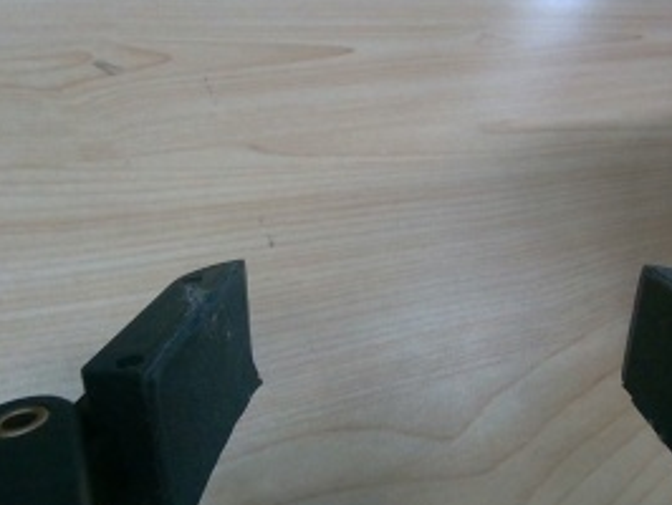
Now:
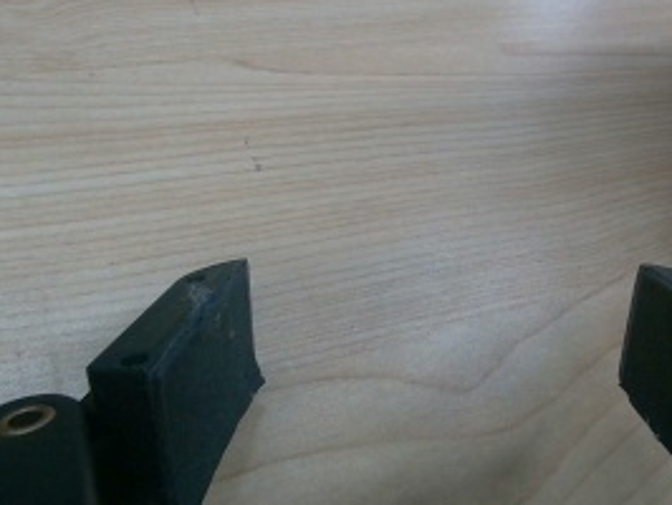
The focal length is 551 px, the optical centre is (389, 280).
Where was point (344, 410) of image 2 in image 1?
[348, 457]
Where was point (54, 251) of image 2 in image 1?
[102, 322]
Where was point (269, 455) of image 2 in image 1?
[285, 497]
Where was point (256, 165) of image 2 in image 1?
[269, 241]
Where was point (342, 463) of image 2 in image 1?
[346, 502]
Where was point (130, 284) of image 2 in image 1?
hidden
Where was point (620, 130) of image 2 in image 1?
[584, 200]
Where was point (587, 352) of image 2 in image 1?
[553, 403]
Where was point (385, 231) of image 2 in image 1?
[380, 298]
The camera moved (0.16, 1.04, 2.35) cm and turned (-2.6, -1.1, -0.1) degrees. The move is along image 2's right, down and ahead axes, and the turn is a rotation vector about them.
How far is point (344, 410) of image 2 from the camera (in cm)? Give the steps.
Match in image 1: (348, 457)
Lens distortion: small
With the camera's turn undone = (348, 457) rotated by (2.6, 1.1, 0.1) degrees = (359, 430)
Shift in y = 430 - 410 = 20 px
Pixels from centre = 430 - 280 = 150 px
Depth = (focal length * move down - pixels from centre * move ahead) / shift = (551 * 1.04 - 150 * 2.35) / 20 = (573.04 - 352.5) / 20 = 220.54 / 20 = 11.0 cm
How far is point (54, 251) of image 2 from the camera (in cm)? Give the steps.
Match in image 1: (102, 322)
Lens distortion: small
With the camera's turn undone = (102, 322) rotated by (2.6, 1.1, 0.1) degrees = (116, 296)
Shift in x = 116 - 54 = 62 px
Pixels from centre = 116 - 389 = -273 px
Depth = (focal length * move right - pixels from centre * move ahead) / shift = (551 * 0.16 - (-273) * 2.35) / 62 = (88.16 - (-641.55)) / 62 = 729.71 / 62 = 11.8 cm
